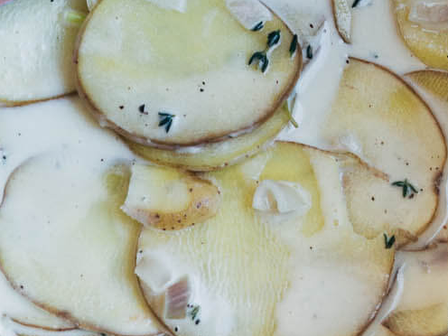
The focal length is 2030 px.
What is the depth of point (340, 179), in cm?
57.1
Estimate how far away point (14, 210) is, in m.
0.58
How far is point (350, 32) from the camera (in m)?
0.58
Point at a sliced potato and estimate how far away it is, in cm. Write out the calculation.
Position in the image: (272, 262)
Edges: (157, 312), (383, 238)
Size in pixels = sqrt((383 - 157)^2 + (312 - 238)^2) = 238 px
Actual size ≈ 6.7 cm
Distance = focal length * actual size / size in pixels = 2030 * 6.7 / 238 = 57.1 cm
